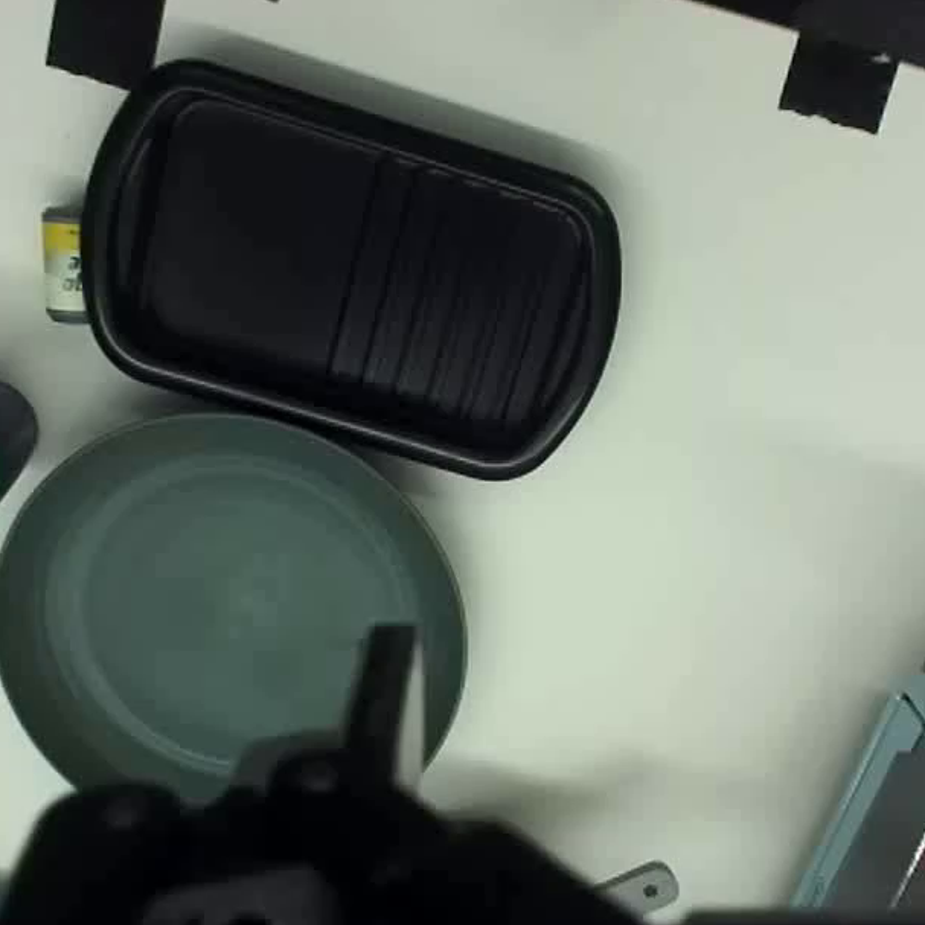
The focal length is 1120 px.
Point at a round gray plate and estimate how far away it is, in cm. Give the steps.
Pixel: (215, 549)
Endpoints: (185, 416), (251, 742)
Apparent size = sqrt((251 - 185)^2 + (742 - 416)^2) = 333 px
Actual size: about 19.3 cm
Distance = focal length * actual size / apparent size = 1120 * 19.3 / 333 = 64.9 cm
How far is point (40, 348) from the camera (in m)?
0.58
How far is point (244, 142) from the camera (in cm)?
54.2
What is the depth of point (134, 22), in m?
0.53
